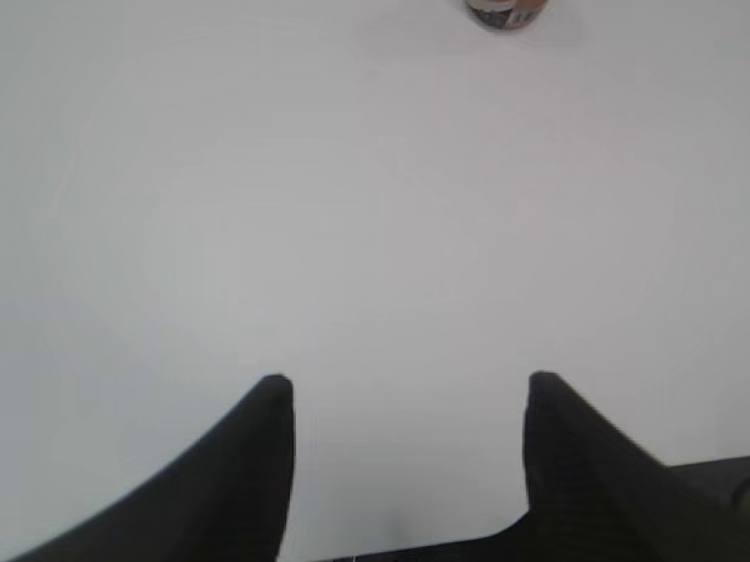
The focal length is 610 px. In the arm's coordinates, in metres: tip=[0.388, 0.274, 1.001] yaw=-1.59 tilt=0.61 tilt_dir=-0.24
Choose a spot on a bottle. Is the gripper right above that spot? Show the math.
Bottle: at (504, 4)
Where the gripper would land: (343, 404)
Offset right in the image ~ 0.091 m
Offset up in the image ~ 0.240 m
Image right, in the arm's axes = (cos(yaw), sin(yaw)) = (cos(-1.59), sin(-1.59)) = (-0.019, -1.000)
Image up, in the arm's axes = (-sin(yaw), cos(yaw)) = (1.000, -0.019)
Move = offset right * image right + offset up * image up = 0.091 * (-0.019, -1.000) + 0.240 * (1.000, -0.019) = (0.238, -0.096) m
Goal = tip + move = (0.388, 0.274) + (0.238, -0.096) = (0.626, 0.178) m
Length of the move = sqrt(0.238**2 + (-0.096)**2) = 0.257 m
Lined up (within 0.02 m)? 0.257 >= 0.02, so no
